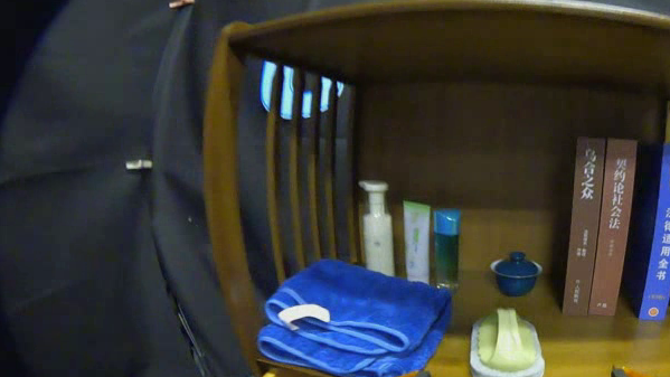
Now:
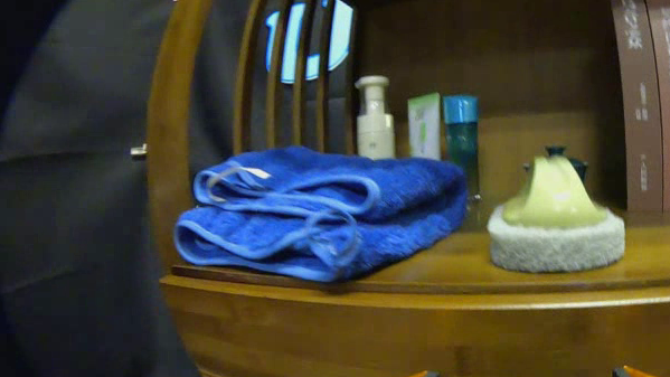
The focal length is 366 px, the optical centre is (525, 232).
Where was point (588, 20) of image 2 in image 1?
[560, 127]
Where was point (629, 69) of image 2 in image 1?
[578, 215]
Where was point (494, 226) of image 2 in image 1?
[473, 361]
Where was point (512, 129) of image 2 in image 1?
[485, 221]
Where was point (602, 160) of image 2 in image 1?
[553, 258]
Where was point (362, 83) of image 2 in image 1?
[367, 188]
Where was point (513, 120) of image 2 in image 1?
[486, 213]
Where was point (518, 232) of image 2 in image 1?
[487, 371]
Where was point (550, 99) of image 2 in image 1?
[518, 198]
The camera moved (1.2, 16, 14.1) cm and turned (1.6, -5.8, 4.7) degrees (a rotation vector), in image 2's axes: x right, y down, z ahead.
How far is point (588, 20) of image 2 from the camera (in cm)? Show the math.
Same point in image 1: (560, 127)
Lens distortion: too large to triangulate
Depth by eye: about 44.5 cm
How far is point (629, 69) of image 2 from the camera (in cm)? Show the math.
Same point in image 1: (578, 215)
Lens distortion: too large to triangulate
Depth by eye: about 31.0 cm
